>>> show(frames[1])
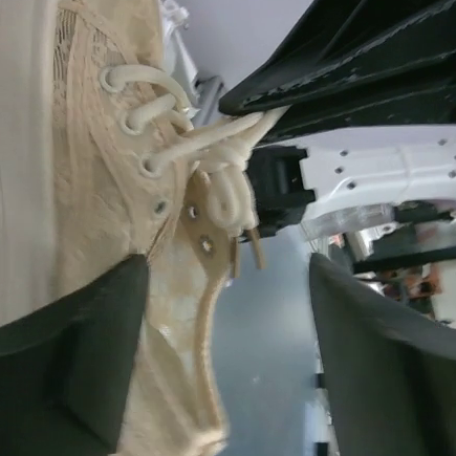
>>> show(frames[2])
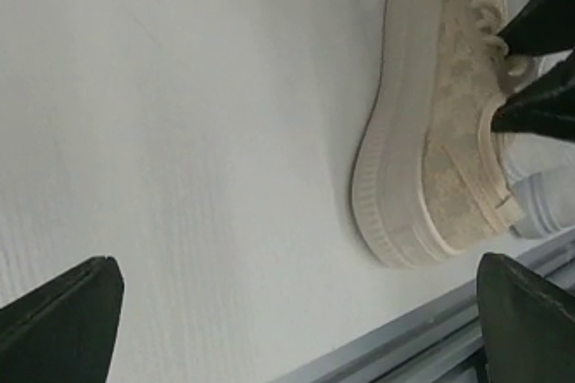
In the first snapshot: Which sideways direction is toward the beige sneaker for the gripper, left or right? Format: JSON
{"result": "left"}

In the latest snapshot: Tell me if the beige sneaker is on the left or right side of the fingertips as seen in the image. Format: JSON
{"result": "right"}

